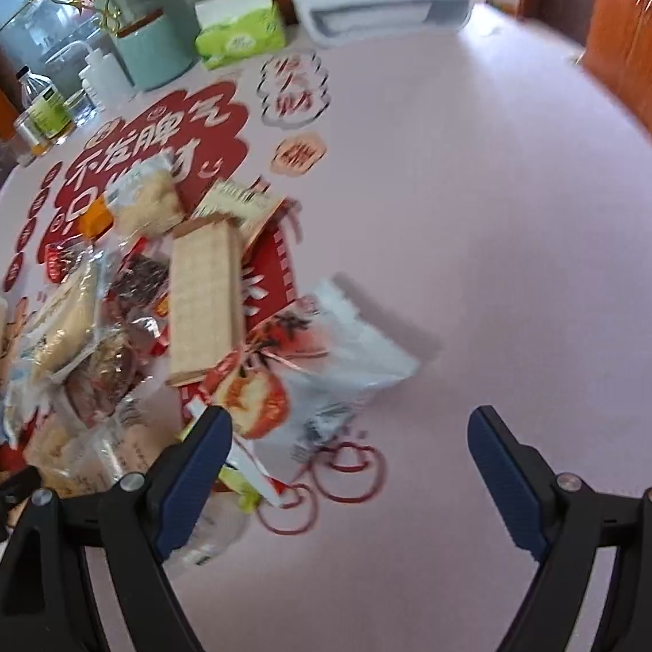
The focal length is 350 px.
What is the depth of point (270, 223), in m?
0.269
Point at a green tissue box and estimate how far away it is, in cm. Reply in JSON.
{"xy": [254, 33], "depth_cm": 38.2}
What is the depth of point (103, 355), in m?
0.206
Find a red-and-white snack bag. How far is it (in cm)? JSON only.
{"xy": [305, 371], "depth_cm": 16.8}
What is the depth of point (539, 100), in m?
0.301
